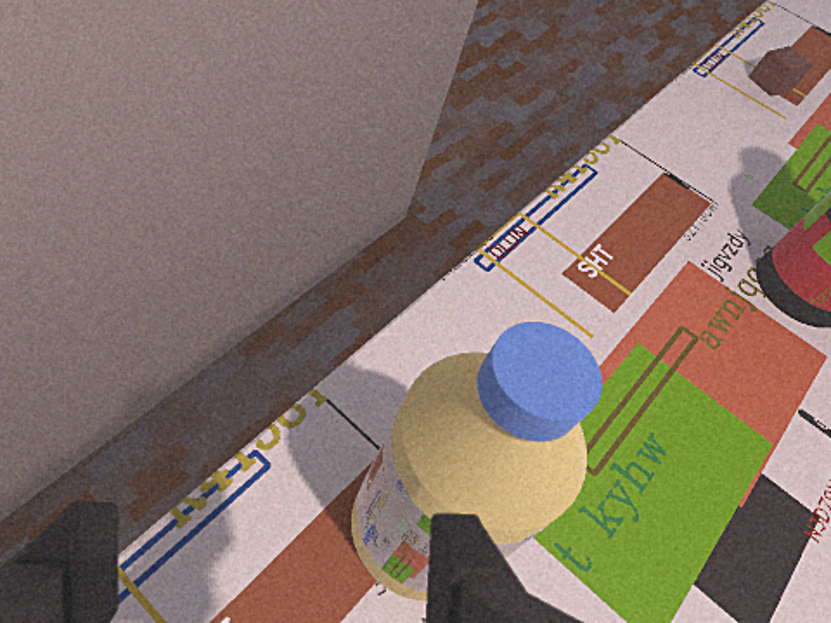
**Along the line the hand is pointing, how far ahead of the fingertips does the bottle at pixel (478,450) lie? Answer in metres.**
0.058

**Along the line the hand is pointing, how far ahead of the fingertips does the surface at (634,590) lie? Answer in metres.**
0.147

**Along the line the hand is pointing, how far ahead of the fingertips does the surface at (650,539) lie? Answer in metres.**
0.163

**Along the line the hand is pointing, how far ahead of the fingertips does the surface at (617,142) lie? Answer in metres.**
0.344

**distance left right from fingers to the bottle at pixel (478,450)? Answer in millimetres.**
52 to the right

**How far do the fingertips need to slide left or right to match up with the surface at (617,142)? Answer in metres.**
0.202 to the right

